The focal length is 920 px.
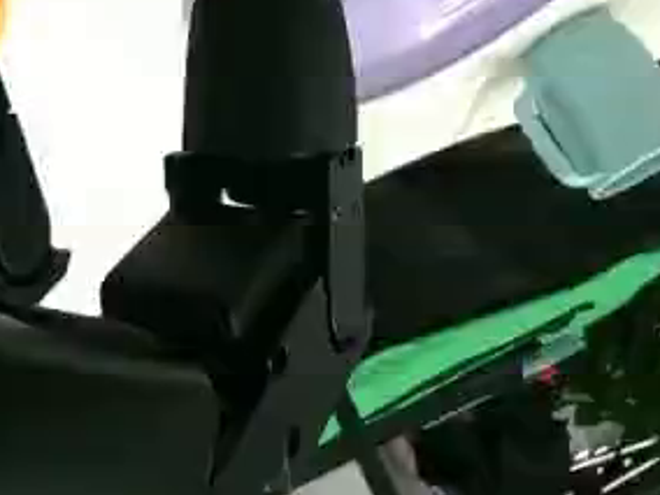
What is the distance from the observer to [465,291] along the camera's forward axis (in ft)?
3.24

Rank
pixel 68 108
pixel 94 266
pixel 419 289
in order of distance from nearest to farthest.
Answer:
pixel 68 108, pixel 94 266, pixel 419 289

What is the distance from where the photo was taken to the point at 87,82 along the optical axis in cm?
32.9

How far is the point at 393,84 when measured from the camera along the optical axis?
426 mm

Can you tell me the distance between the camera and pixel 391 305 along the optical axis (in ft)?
3.11

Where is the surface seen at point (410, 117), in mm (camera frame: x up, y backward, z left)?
(81, -568, -49)

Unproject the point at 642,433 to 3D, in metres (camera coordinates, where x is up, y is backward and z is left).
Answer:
(-0.882, -4.628, -1.484)

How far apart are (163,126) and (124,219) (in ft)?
0.30

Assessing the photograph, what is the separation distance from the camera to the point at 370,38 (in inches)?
16.13

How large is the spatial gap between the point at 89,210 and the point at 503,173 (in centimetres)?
67.3

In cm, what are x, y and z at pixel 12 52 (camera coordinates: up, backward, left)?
(6.4, -28.9, 10.5)

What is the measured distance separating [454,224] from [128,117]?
66.1cm

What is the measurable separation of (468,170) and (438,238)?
3.52 inches

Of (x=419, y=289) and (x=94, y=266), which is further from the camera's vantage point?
(x=419, y=289)

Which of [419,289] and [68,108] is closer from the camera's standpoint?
[68,108]

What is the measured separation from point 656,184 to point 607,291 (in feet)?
0.64

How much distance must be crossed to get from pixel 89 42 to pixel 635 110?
0.35m

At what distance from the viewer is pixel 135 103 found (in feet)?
1.20

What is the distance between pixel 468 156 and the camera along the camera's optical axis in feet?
3.35

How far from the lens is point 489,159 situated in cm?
103.2

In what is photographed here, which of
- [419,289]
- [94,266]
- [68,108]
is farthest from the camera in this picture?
[419,289]

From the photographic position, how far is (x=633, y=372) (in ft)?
14.96
